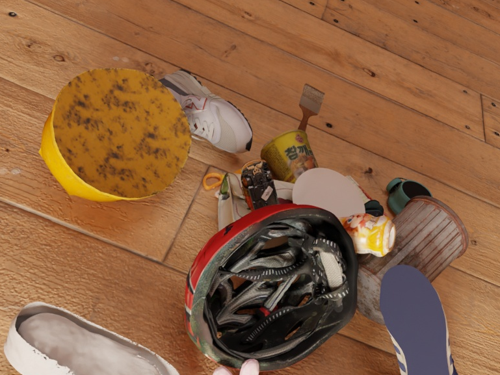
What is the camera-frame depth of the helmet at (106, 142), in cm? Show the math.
Edges: (42, 136), (191, 136)
Actual size parallel to the image plane ~ 23.3 cm
Size in pixels = 191 - 42 = 149 px
Focal length ~ 600 px
Distance from the camera = focal length * actual size / size in pixels = 600 * 23.3 / 149 = 93.8 cm
